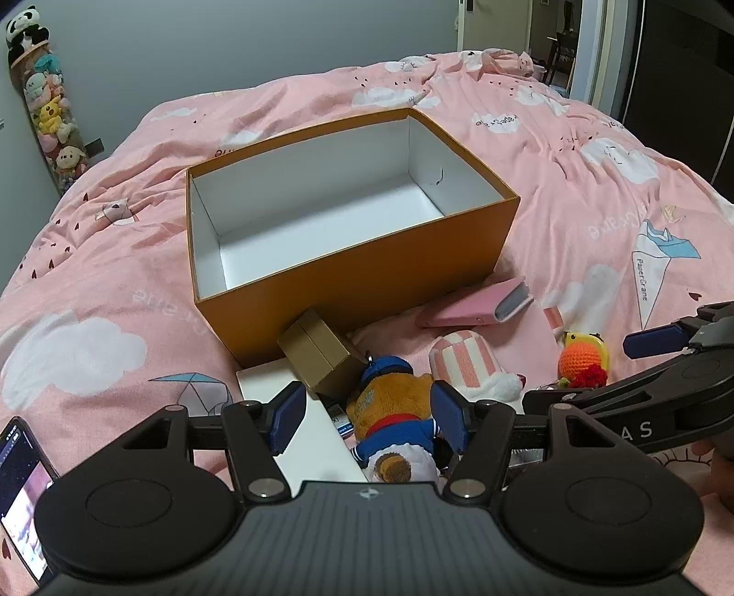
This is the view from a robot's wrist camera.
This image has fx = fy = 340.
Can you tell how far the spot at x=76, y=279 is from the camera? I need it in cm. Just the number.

28.9

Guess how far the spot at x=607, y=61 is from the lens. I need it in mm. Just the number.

1256

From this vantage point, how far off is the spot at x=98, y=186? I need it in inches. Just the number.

16.6

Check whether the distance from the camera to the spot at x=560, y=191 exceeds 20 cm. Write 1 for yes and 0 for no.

1

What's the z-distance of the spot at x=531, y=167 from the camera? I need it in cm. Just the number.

46.7

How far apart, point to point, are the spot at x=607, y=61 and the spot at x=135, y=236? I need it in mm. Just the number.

2389

